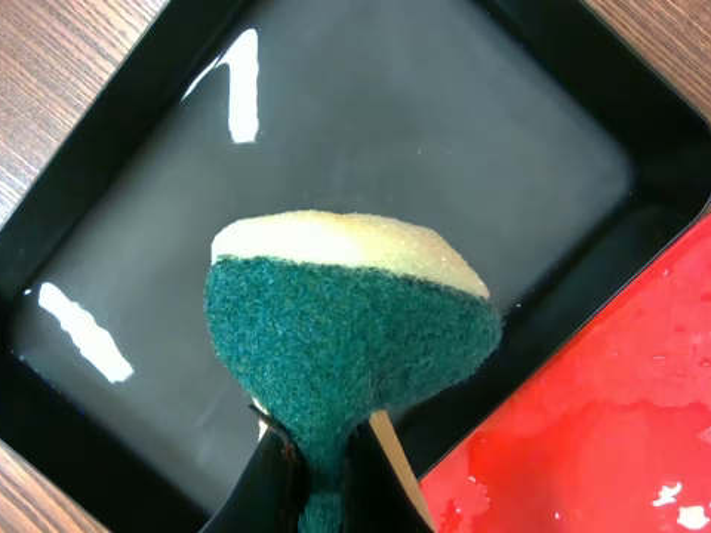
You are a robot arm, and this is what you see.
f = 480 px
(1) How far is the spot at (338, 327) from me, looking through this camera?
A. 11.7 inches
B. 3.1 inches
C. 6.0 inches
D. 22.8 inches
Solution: B.
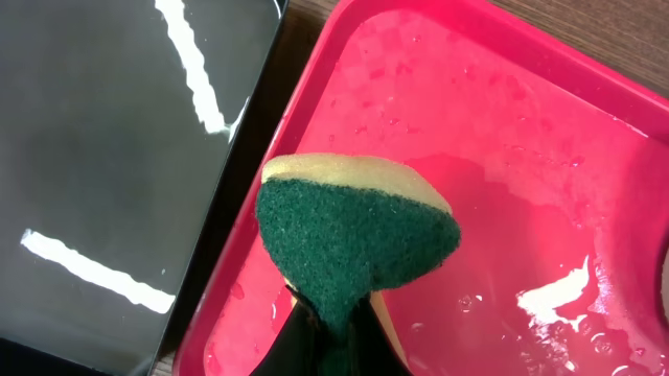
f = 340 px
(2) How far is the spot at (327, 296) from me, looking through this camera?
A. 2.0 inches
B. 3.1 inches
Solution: B.
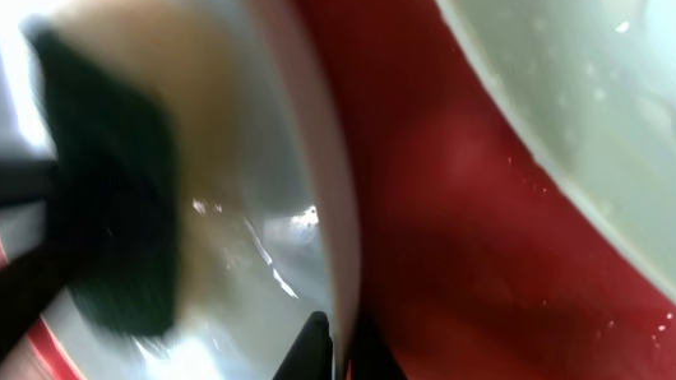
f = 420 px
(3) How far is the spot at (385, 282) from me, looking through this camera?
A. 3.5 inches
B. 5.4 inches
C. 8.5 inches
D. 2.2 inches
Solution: A.
